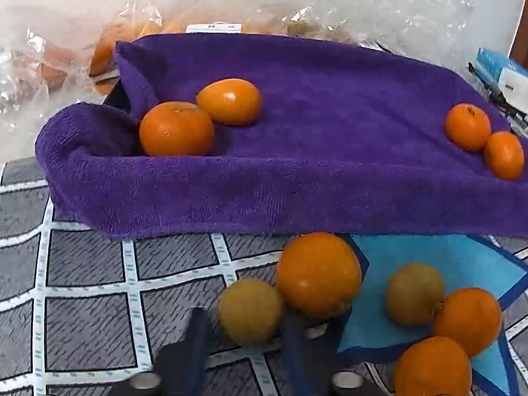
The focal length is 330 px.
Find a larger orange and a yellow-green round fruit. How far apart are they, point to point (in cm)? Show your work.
Larger orange: pixel (319, 273), depth ≈ 11.6 cm
Yellow-green round fruit: pixel (250, 311), depth ≈ 11.1 cm
Offset across the image ≈ 2.7 cm
Depth offset = 11.6 − 11.1 = 0.5 cm
Total distance = √(offset across the image² + depth offset²) = √(2.7² + 0.5²) = 2.7 cm
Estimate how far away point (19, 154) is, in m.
0.18
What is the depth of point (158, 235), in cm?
15.0
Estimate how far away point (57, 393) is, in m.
0.10
